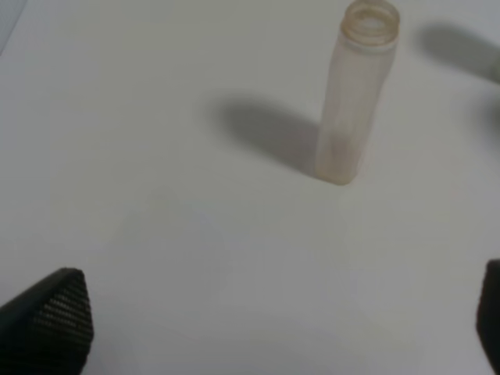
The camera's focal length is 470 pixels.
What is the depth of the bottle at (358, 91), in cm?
35.0
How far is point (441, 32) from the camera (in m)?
0.569
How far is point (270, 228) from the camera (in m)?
0.400
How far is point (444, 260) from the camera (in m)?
0.383
